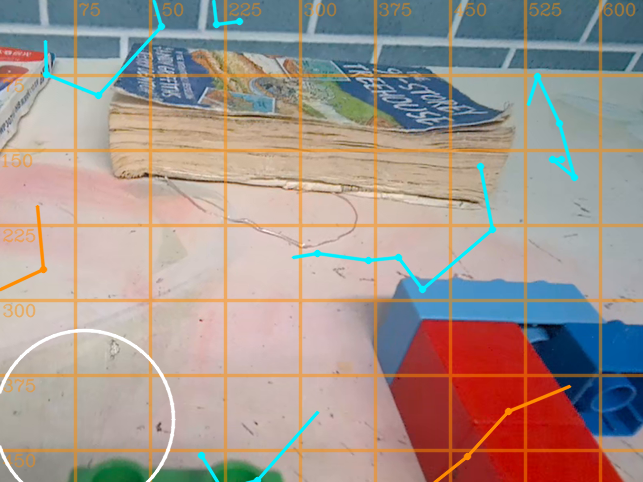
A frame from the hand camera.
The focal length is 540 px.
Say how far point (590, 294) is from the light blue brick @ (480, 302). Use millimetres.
100 mm
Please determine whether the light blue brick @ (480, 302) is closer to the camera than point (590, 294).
Yes
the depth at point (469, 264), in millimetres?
276 mm
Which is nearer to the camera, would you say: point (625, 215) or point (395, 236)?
Point (395, 236)
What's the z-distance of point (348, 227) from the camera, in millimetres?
279 mm
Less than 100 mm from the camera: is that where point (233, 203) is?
No
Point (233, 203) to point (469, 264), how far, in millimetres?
112 mm
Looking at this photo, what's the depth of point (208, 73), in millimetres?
315 mm
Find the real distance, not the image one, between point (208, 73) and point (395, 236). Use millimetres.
137 mm
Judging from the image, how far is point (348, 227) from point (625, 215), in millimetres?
157 mm
